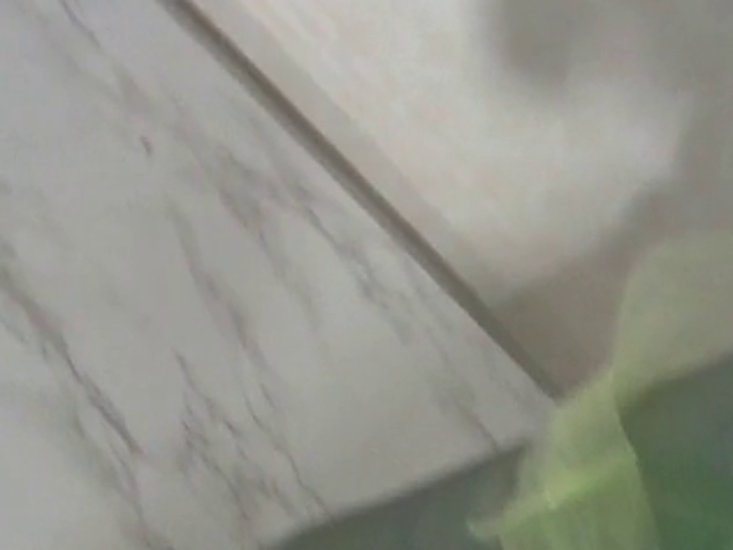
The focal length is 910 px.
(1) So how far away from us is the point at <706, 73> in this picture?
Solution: 0.509 m
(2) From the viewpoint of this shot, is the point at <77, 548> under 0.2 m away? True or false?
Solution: false
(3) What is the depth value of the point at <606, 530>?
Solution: 0.233 m
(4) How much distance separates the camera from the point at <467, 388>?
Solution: 0.581 m
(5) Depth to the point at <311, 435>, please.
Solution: 0.459 m
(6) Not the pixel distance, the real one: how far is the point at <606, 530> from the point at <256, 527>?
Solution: 0.213 m
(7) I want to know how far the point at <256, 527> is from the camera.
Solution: 0.407 m
